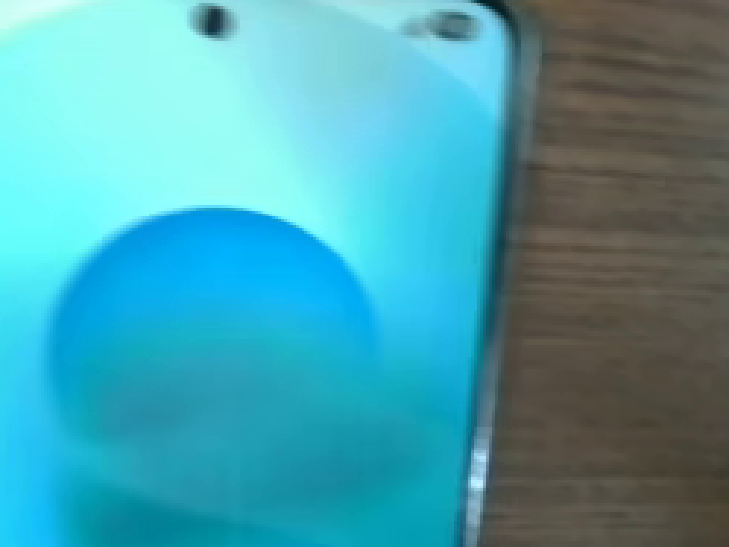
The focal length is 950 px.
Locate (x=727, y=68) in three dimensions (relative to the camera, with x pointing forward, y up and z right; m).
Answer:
(0.124, 0.027, 0.047)

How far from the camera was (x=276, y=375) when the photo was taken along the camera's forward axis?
0.119 meters

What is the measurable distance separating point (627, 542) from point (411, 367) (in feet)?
0.183

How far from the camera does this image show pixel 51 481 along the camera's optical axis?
0.392ft

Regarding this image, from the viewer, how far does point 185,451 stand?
0.121m

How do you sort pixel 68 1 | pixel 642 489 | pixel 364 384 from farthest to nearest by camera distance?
pixel 642 489
pixel 364 384
pixel 68 1

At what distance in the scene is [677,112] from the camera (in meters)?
0.125

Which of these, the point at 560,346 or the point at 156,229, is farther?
the point at 560,346

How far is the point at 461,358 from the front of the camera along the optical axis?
4.83 inches

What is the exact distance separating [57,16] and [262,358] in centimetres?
4.5

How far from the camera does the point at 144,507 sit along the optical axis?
123mm

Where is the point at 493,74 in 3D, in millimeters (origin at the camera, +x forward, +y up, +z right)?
(109, 23, 15)

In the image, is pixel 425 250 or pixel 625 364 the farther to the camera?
pixel 625 364

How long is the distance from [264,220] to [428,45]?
0.090 ft

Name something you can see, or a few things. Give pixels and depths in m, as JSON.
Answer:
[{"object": "phone", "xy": [203, 381], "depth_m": 0.117}]

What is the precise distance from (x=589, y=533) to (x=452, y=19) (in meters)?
0.085

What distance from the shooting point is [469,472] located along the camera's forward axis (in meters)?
0.130

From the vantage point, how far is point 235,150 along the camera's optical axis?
10.8 centimetres
